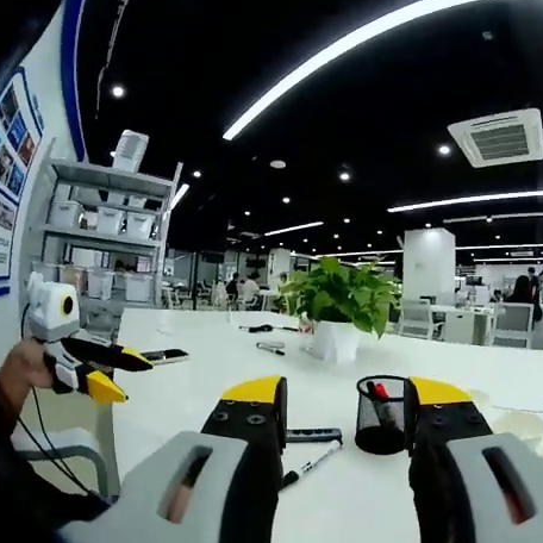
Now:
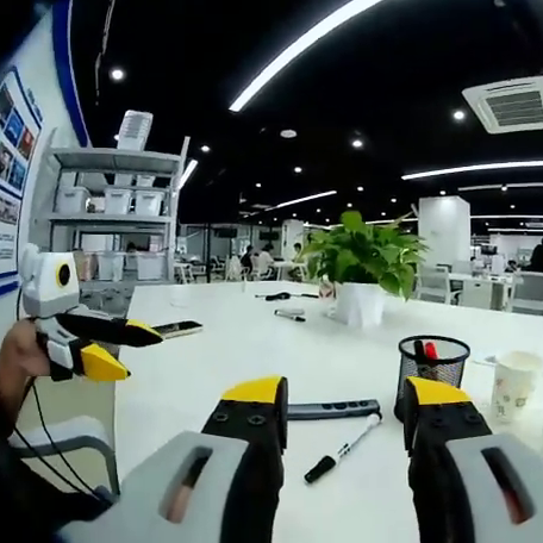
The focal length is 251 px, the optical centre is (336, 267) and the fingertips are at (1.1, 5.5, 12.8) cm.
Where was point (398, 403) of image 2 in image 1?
[358, 432]
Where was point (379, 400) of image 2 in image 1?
[341, 429]
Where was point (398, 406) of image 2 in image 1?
[358, 435]
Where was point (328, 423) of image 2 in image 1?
[296, 446]
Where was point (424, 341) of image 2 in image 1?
[376, 381]
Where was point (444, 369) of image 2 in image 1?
[394, 406]
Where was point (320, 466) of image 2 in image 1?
[286, 478]
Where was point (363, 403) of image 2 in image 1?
[327, 430]
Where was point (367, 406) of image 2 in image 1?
[330, 433]
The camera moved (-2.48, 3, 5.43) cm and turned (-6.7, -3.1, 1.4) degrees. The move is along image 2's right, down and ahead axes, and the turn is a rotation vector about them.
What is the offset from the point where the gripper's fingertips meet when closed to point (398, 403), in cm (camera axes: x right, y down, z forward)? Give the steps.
Same point in image 1: (358, 432)
Lens distortion: too large to triangulate
Depth by eye ≈ 28.1 cm
Right of the camera ≈ 7.9 cm
Down from the camera ≈ 17.4 cm
Offset = (right, down, depth) − fingertips = (7.9, 17.4, 28.1) − (1.1, 5.5, 12.8) = (6.8, 11.9, 15.3) cm
Is that point where the fingertips would close? no
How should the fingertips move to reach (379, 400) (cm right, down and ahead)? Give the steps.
Same point in image 1: (341, 429)
Lens distortion: too large to triangulate
Depth by eye ≈ 31.7 cm
Right of the camera ≈ 6.0 cm
Down from the camera ≈ 19.0 cm
Offset = (right, down, depth) − fingertips = (6.0, 19.0, 31.7) − (1.1, 5.5, 12.8) = (4.9, 13.5, 18.9) cm
Is that point where the fingertips would close? no
